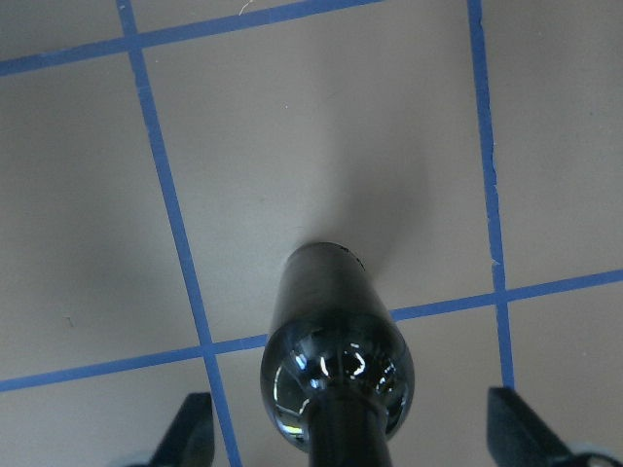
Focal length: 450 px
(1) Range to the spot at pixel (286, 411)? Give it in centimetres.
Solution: Approximately 19cm.
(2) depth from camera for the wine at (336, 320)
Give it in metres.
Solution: Somewhere near 0.20m.
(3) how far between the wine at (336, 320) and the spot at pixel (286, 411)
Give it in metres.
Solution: That's roughly 0.04m.
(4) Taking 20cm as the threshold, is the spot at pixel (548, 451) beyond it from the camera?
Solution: Nope.
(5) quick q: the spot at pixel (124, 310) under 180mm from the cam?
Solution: Nope.
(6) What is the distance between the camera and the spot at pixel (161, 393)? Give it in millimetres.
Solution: The depth is 374mm.
